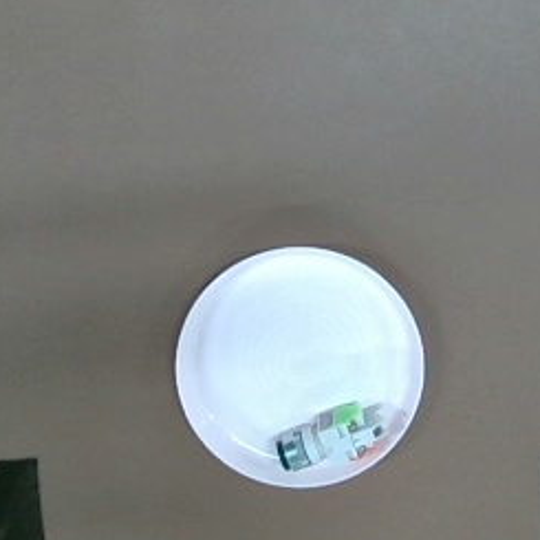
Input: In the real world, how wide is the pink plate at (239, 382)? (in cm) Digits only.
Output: 18.6
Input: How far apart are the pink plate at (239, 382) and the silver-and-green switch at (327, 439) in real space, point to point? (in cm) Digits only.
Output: 7.9
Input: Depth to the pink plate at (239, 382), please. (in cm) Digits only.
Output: 64.7
